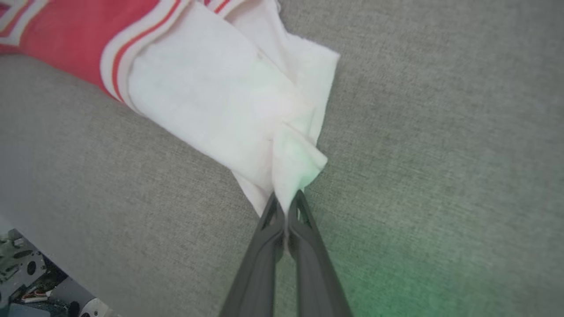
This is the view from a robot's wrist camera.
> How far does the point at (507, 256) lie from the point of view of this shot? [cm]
Somewhere near 8.0 cm.
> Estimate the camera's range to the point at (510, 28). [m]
Estimated at 0.093 m.
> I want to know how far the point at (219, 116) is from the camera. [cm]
It's 10.7 cm away.
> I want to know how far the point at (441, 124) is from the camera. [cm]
Maybe 9.2 cm.
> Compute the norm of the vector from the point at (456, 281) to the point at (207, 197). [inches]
Somewhere around 4.4 in.
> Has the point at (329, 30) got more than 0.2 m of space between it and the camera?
no
